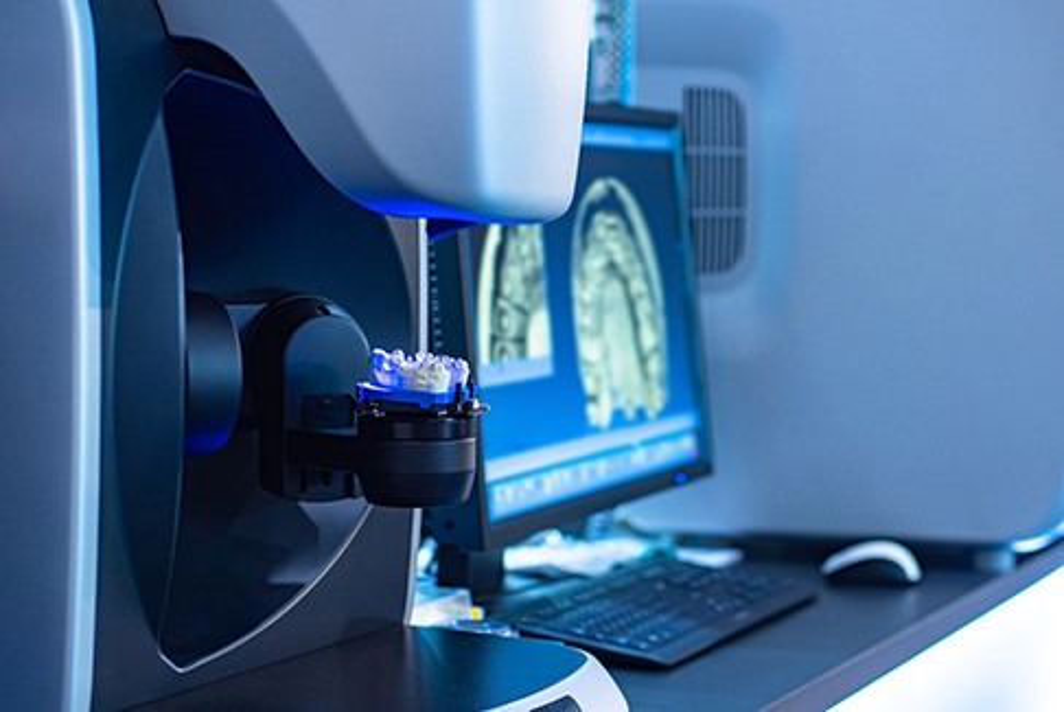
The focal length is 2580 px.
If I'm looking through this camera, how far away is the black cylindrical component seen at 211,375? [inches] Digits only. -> 65.5
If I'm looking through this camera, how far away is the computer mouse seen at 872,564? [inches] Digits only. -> 96.5
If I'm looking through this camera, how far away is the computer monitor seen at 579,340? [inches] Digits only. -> 92.9
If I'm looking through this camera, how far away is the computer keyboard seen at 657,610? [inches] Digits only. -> 85.9
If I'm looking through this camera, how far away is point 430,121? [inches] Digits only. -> 62.1
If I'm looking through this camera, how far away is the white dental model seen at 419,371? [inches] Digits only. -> 65.1
